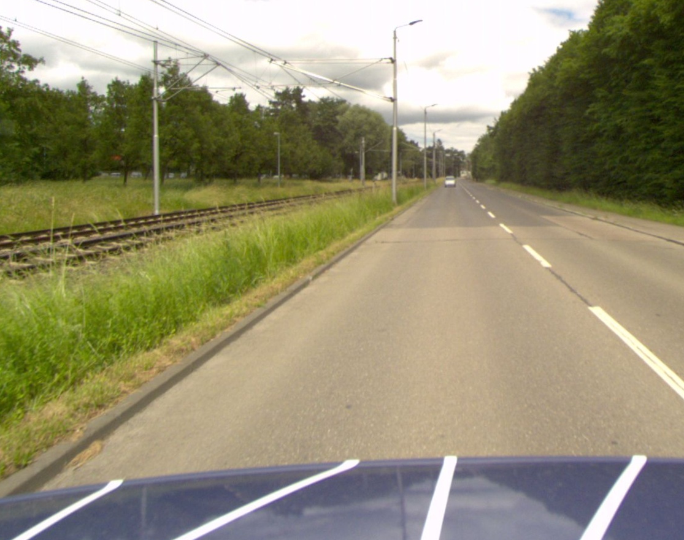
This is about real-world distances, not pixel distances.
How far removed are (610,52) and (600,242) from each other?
54.8 feet

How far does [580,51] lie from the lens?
104ft

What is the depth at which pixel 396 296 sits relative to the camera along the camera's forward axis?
804cm

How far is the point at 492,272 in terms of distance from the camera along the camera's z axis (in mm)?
9215

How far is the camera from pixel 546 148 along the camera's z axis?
152 feet

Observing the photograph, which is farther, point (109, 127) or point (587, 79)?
point (109, 127)

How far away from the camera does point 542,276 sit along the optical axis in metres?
8.62

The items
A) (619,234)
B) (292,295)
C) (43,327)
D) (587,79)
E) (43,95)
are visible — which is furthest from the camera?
(43,95)

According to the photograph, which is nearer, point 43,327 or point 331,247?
point 43,327

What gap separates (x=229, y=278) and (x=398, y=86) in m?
20.4

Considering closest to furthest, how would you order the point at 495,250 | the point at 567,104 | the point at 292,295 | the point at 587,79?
1. the point at 292,295
2. the point at 495,250
3. the point at 587,79
4. the point at 567,104

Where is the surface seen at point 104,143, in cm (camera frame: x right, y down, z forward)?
(-1946, -1111, 5149)

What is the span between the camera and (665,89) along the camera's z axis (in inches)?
790

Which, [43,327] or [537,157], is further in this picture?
[537,157]

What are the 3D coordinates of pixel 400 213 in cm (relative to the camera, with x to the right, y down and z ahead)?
(265, -237, 2365)

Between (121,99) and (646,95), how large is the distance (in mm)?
44791

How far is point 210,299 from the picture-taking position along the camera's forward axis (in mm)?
7255

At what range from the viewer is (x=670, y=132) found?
66.3 ft

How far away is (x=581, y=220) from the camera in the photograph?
19582 millimetres

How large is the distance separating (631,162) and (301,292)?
2471 cm

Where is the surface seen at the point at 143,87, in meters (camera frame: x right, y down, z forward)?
(-14.40, -13.83, 44.15)

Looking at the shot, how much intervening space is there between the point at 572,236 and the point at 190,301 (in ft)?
34.6

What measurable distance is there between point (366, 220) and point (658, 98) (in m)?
14.2
